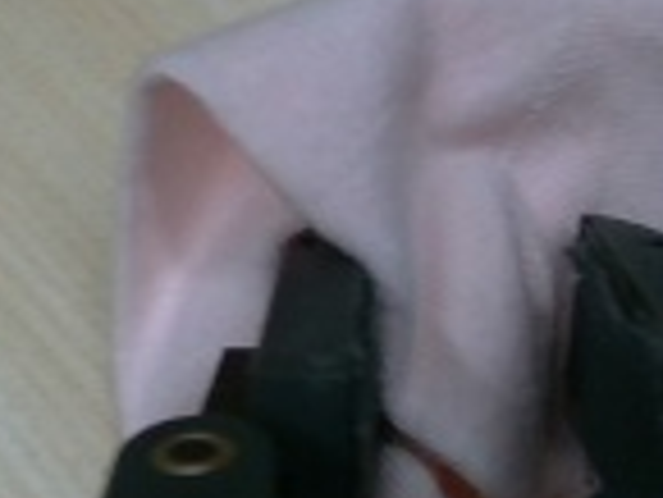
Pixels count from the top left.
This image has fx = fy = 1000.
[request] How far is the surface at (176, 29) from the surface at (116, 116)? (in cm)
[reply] approx. 1.4 cm
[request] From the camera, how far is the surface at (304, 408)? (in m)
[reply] approx. 0.072 m
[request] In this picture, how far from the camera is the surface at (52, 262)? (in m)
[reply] approx. 0.126 m
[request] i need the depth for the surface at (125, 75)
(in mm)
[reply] approx. 133 mm
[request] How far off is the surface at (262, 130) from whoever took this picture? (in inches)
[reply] approx. 3.2 in
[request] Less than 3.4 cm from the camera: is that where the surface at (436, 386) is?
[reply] no
